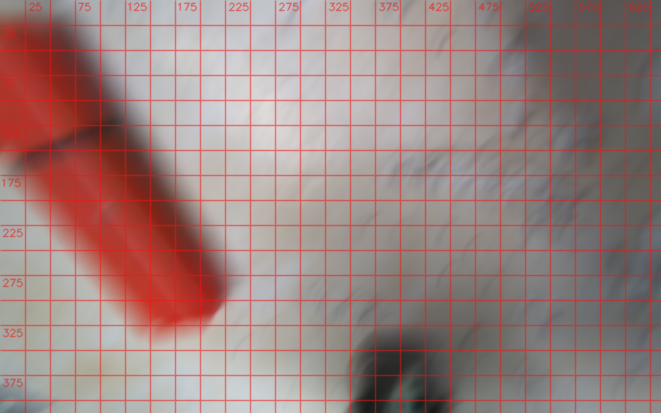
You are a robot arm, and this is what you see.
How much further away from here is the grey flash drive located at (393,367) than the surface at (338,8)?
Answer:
2.1 cm
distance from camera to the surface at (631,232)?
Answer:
5.9 cm
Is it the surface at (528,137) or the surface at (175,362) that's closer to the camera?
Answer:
the surface at (528,137)
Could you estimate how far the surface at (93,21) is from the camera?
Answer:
6.4 cm
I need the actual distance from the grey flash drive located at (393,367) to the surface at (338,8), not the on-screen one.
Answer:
6.8 cm
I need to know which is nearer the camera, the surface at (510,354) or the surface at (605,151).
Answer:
the surface at (605,151)
